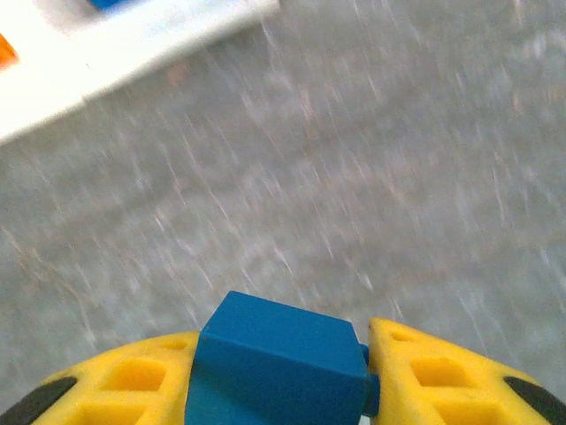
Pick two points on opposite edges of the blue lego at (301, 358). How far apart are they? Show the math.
Physical span ≈ 3.6 cm
Edge pixels: (194, 358), (366, 358)
Span in pixels = 366 - 194 = 172 px
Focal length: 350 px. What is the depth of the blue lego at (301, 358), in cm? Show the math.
Distance from the camera = focal length · physical span / span in pixels = 350 · 3.6 / 172 = 7.3 cm
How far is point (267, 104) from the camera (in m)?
0.20
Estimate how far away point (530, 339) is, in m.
0.16
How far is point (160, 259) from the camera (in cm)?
19.7
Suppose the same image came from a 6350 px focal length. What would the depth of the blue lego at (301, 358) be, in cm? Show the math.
Distance from the camera = focal length · physical span / span in pixels = 6350 · 3.6 / 172 = 132.9 cm
